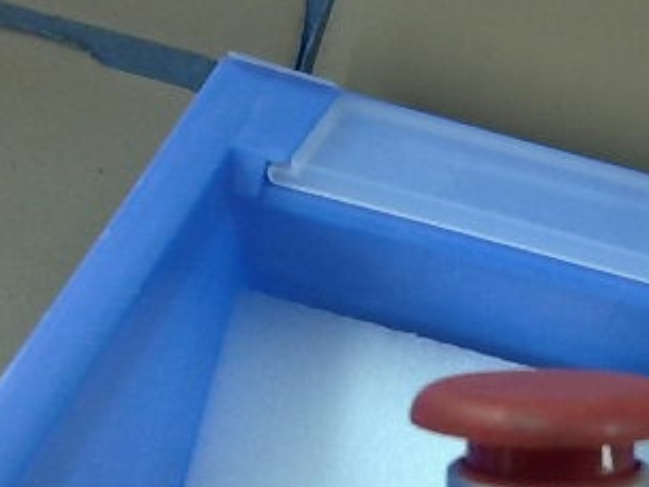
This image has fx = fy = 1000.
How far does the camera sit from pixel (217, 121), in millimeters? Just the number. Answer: 222
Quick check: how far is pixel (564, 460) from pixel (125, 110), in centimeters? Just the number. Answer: 19
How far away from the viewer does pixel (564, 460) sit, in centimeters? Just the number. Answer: 13
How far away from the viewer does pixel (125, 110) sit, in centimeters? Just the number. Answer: 29
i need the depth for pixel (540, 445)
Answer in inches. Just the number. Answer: 5
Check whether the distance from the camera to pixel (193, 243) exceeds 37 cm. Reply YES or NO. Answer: NO
